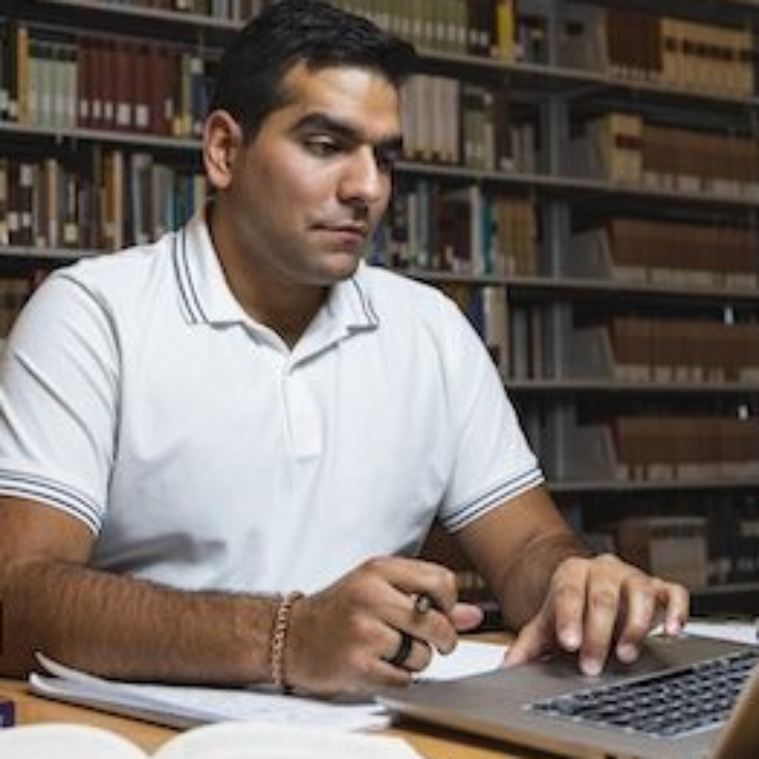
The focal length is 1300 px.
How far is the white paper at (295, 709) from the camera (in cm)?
88.1
